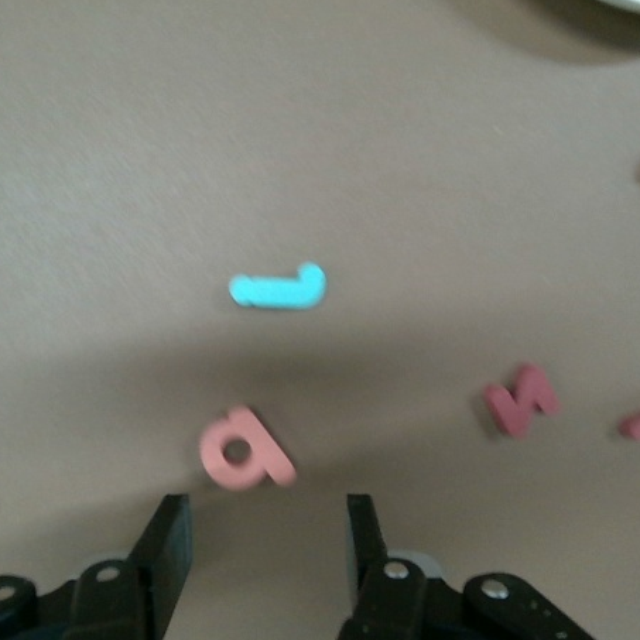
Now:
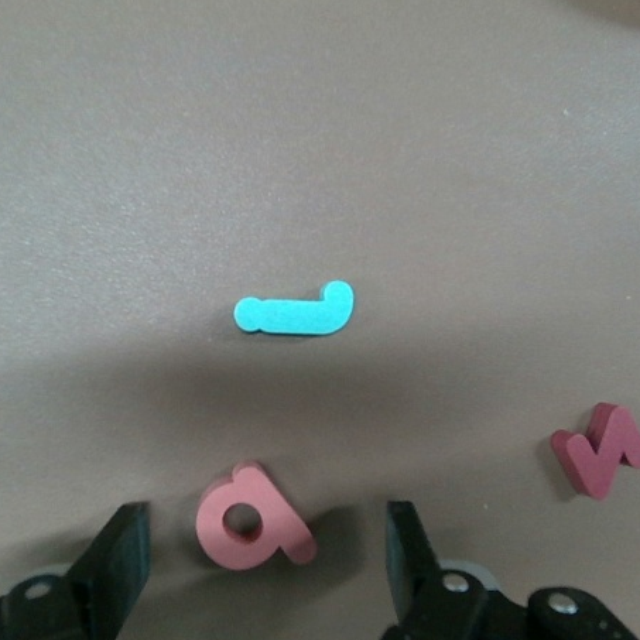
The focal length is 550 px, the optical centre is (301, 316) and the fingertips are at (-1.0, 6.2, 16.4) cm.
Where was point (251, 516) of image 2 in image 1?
[244, 449]
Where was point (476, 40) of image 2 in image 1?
[425, 70]
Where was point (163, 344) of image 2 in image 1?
[175, 315]
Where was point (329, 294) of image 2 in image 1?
[306, 276]
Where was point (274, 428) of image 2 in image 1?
[262, 381]
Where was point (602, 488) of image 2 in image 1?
[521, 431]
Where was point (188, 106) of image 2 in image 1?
[193, 125]
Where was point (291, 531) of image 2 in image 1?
[276, 461]
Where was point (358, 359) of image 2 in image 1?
[329, 334]
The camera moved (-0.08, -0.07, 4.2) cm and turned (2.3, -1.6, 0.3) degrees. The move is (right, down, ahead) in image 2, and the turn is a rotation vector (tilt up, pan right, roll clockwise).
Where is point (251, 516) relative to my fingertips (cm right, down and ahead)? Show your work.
Match in image 1: (244, 449)
Lens distortion: small
Without the rotation = (244, 449) rotated by (-2.3, 1.6, -0.3) degrees = (260, 473)
Shift in y = 473 - 516 = -43 px
Pixels from centre = 473 - 316 = 157 px
Depth = (focal length * move down - pixels from centre * move ahead) / shift = (550 * (-0.07) - 157 * 4.2) / (-43) = (-38.5 - 659.4) / (-43) = -697.9 / (-43) = 16.2 cm
Right of the camera = (x - centre x) * depth / focal length = (251 - 301) * 16.2 / 550 = -1.5 cm
Down from the camera = (y - centre y) * depth / focal length = (516 - 316) * 16.2 / 550 = 5.9 cm
Offset = (right, down, depth) - fingertips = (-1.5, 5.9, 16.2) - (-1.0, 6.2, 16.4) = (-0.5, -0.3, -0.2) cm
Between the fingers? yes
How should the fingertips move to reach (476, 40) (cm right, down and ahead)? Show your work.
Match in image 1: (425, 70)
Lens distortion: small
Without the rotation = (425, 70) rotated by (-2.3, 1.6, -0.3) degrees = (438, 94)
Shift in y = 94 - 40 = 54 px
Pixels from centre = 94 - 316 = -222 px
Depth = (focal length * move down - pixels from centre * move ahead) / shift = (550 * (-0.07) - (-222) * 4.2) / 54 = (-38.5 - (-932.4)) / 54 = 893.9 / 54 = 16.6 cm
Right of the camera: about 5.4 cm
Down from the camera: about -8.5 cm
Offset = (right, down, depth) - fingertips = (5.4, -8.5, 16.6) - (-1.0, 6.2, 16.4) = (6.4, -14.7, 0.2) cm
Between the fingers? no
